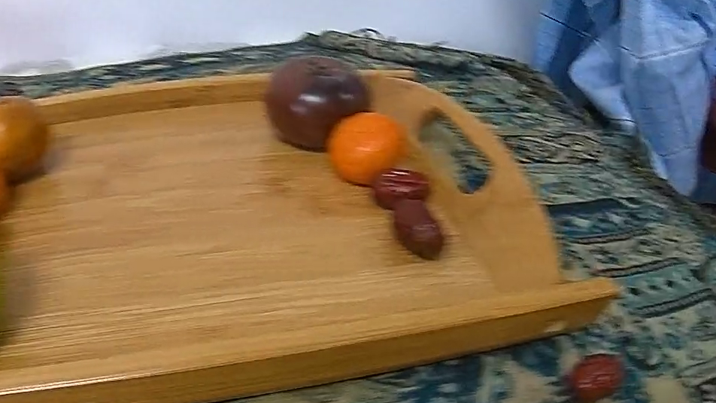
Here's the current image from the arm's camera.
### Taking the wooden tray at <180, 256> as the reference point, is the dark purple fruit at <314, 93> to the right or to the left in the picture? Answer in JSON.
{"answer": "right"}

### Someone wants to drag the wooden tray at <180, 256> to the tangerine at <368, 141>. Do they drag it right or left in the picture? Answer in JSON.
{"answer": "right"}

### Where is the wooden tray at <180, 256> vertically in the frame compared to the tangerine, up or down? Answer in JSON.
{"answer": "down"}

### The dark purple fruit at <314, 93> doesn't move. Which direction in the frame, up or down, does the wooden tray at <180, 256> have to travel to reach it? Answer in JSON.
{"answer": "up"}

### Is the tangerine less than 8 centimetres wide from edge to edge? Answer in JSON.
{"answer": true}

